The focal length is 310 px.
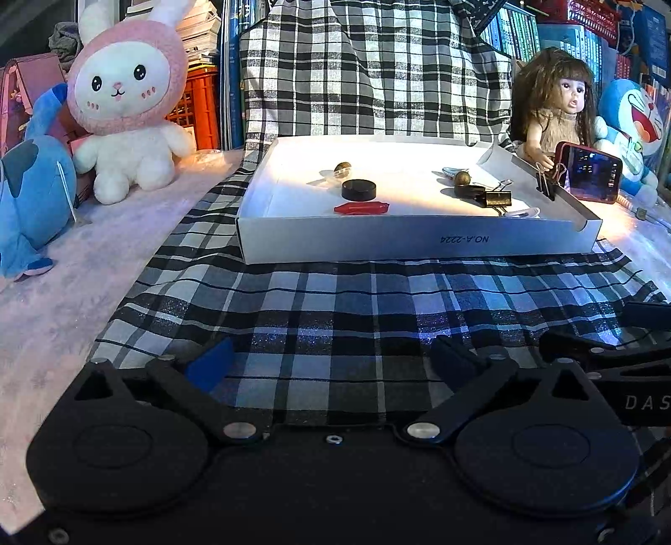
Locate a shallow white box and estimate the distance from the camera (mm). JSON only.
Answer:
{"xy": [420, 245], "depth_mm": 209}

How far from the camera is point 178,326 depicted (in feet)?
0.532

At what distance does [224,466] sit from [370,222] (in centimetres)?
17.1

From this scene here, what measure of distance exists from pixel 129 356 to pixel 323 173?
280mm

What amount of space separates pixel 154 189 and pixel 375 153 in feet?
0.929

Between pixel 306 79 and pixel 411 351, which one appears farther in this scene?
pixel 306 79

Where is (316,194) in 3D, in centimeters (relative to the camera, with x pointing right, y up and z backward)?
(-1.6, 6.8, -30.3)

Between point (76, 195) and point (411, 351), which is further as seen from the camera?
point (76, 195)

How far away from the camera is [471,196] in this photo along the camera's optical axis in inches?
11.60

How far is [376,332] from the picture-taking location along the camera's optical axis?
0.545 feet

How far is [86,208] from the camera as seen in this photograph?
12.19 inches

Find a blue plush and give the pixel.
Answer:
(29, 201)

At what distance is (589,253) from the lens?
0.756 ft

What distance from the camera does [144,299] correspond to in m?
0.173

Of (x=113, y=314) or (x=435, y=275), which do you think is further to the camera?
(x=435, y=275)

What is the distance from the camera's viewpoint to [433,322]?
0.169 m

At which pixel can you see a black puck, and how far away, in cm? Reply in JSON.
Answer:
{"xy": [359, 190], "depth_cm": 29.4}

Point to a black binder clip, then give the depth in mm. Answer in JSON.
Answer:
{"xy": [498, 197], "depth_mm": 276}

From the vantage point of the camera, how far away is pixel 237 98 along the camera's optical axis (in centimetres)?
42.1

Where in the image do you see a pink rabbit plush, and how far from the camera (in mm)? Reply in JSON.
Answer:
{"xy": [126, 101], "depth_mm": 270}

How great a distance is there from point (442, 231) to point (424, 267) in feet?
0.090

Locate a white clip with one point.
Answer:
[522,213]

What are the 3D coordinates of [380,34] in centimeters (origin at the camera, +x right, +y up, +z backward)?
(6.8, 32.8, -35.8)
